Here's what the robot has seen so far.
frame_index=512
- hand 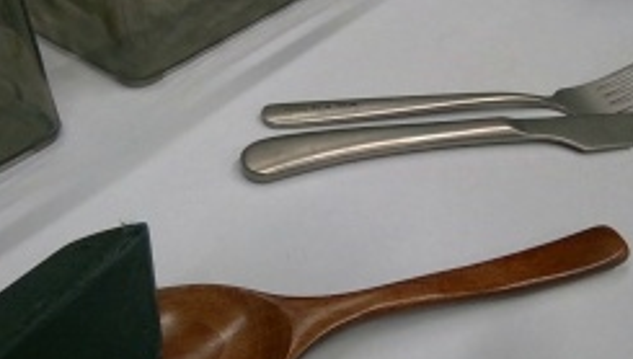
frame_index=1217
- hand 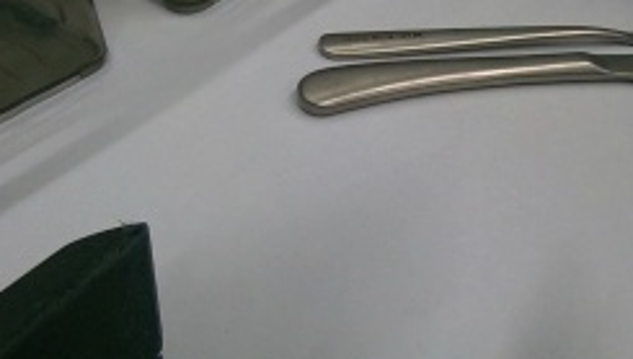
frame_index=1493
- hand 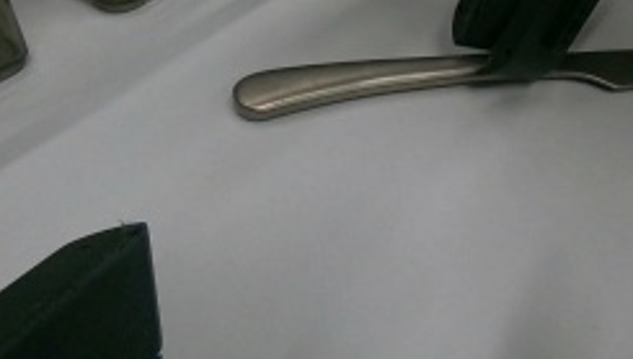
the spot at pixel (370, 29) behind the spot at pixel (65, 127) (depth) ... 2 inches
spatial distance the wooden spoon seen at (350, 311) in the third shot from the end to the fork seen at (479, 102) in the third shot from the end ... 5 inches
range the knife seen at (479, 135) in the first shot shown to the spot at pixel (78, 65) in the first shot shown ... 7 inches
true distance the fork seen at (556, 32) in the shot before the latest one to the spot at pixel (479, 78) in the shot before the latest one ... 2 inches
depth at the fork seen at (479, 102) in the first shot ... 9 inches
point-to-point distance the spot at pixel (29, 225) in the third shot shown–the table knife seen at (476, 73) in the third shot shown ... 6 inches
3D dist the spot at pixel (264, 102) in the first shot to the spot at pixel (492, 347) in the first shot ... 5 inches
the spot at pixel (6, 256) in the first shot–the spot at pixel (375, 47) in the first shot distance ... 7 inches
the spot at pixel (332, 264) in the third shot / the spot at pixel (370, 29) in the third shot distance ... 4 inches
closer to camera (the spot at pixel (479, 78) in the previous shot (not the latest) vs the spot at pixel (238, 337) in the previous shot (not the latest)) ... the spot at pixel (238, 337) in the previous shot (not the latest)
